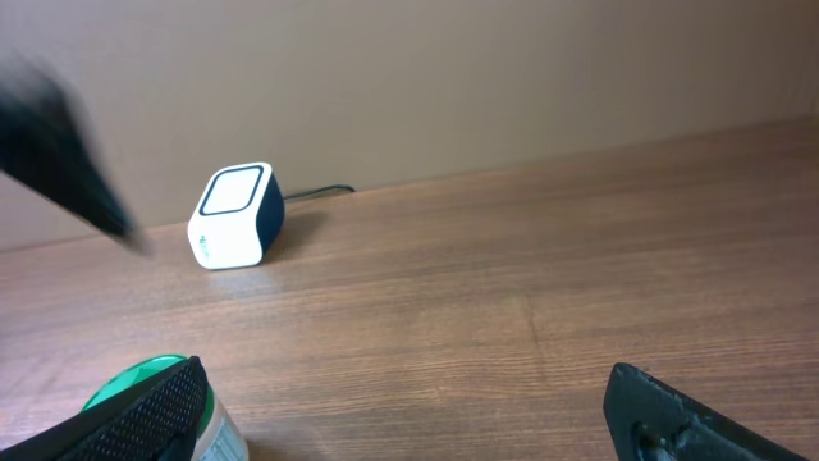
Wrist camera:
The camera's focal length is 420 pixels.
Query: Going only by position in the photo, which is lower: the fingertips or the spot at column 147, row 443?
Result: the spot at column 147, row 443
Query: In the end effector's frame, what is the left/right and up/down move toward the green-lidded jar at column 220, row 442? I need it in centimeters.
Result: left by 10.3 / down by 13.0
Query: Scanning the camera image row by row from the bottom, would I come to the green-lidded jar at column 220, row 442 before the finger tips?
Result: yes
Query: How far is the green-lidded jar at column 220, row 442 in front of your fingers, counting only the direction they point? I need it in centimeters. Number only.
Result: 8.5
